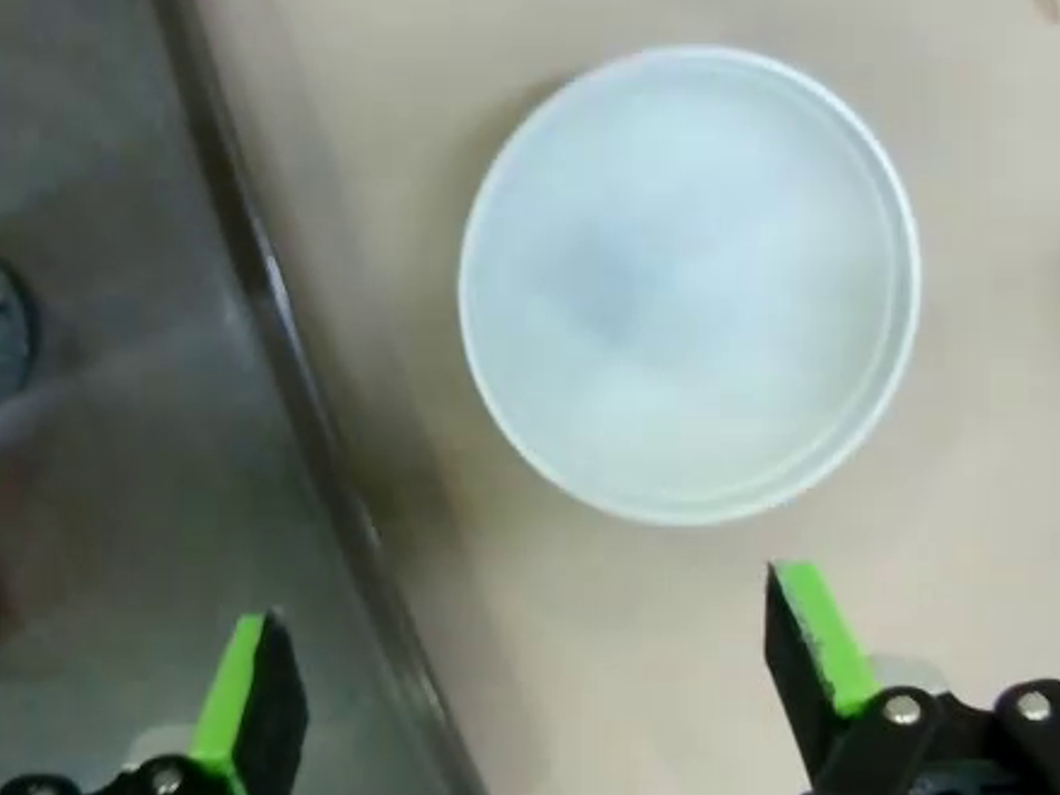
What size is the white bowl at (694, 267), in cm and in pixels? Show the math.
Actual size ≈ 11.3 cm
Edge pixels: (689, 47), (689, 523)
Size in the image = 523 - 47 = 476 px
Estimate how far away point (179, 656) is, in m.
0.253
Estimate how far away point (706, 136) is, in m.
0.221
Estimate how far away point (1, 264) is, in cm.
23.7
